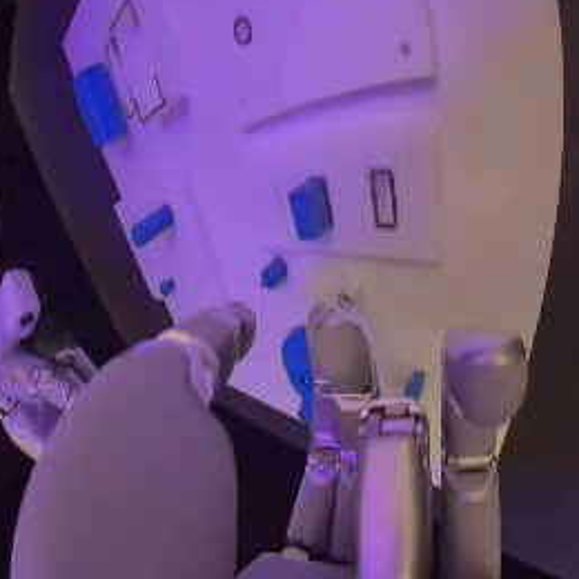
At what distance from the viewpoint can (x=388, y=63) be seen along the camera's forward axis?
0.118 meters

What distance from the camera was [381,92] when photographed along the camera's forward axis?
13.0cm

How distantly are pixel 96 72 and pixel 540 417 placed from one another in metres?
0.394

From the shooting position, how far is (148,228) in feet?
0.802

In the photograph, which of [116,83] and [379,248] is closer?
[379,248]

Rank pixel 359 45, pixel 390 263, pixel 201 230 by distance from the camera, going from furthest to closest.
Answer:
pixel 201 230 > pixel 390 263 > pixel 359 45

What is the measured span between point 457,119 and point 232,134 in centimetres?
12.9

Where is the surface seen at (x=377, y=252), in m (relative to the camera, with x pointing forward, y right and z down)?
(0.163, 0.047, -0.017)

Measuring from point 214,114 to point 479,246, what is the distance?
165 millimetres

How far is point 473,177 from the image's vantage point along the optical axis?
123mm

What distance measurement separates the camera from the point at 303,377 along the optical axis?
0.240 m

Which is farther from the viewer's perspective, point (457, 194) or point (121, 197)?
point (121, 197)

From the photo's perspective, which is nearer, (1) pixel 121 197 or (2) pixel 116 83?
(2) pixel 116 83

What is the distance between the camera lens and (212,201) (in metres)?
0.230

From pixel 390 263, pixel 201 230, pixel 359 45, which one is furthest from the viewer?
pixel 201 230

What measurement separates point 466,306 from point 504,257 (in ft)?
0.104

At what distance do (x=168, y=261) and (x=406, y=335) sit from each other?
0.788 ft

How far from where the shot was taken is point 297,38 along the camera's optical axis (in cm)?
13.5

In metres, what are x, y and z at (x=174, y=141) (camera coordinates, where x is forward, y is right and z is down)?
(0.225, -0.087, -0.096)

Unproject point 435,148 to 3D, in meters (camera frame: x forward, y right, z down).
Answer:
(0.127, 0.064, -0.053)

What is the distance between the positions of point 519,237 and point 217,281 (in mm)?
233

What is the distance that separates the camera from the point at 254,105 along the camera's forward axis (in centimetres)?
16.5

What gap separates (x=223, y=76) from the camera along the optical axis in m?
0.170
